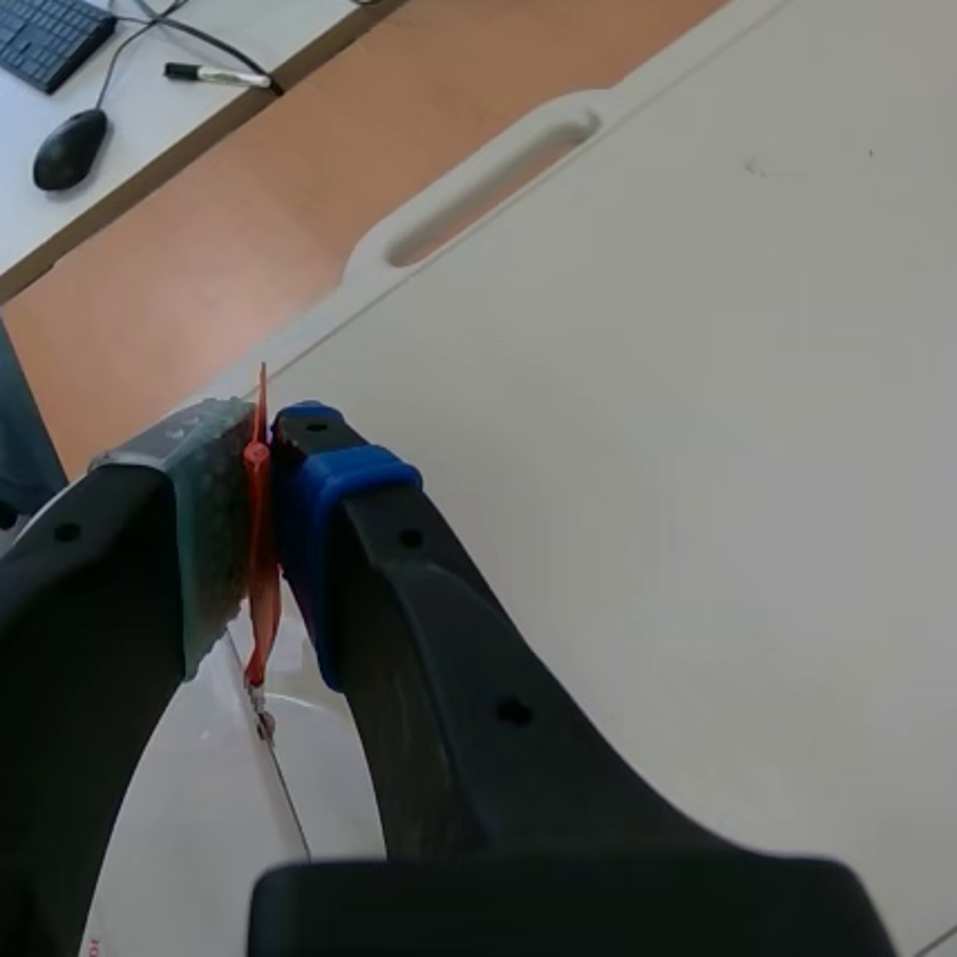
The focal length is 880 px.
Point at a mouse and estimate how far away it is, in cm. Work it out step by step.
Position in the image: (65, 157)
Endpoints: (38, 186), (106, 118)
Size in pixels = √((106 - 38)² + (186 - 118)²) = 96 px
True size ≈ 9.5 cm
Distance from the camera = focal length × true size / size in pixels = 880 × 9.5 / 96 = 87.1 cm
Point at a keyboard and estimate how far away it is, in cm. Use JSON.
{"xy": [21, 23], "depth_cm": 101.2}
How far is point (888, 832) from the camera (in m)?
0.208
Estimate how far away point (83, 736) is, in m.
0.084
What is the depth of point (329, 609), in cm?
10.5
